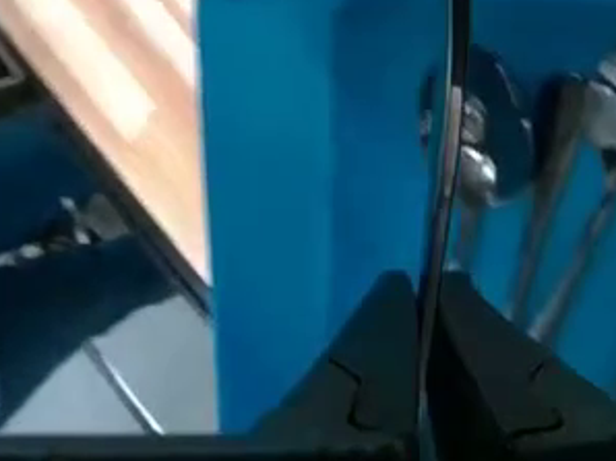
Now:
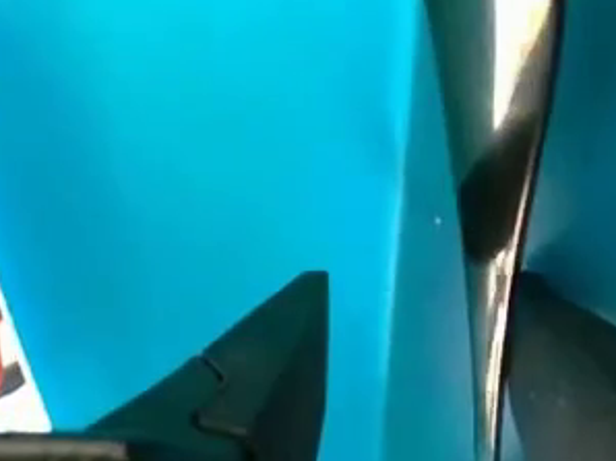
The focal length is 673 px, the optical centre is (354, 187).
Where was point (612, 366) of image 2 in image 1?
on the gripper
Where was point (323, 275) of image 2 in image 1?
on the gripper
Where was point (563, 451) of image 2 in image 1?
on the gripper
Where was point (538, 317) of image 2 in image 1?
on the gripper
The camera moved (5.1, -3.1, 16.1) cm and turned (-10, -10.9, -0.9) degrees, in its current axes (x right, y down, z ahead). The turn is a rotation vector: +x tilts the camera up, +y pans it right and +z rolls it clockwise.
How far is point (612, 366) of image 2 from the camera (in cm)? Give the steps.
Same point in image 1: it moves with the camera, so can't triangulate
Depth: about 7.2 cm
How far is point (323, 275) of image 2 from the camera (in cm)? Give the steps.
Same point in image 1: it moves with the camera, so can't triangulate
Depth: about 10.2 cm
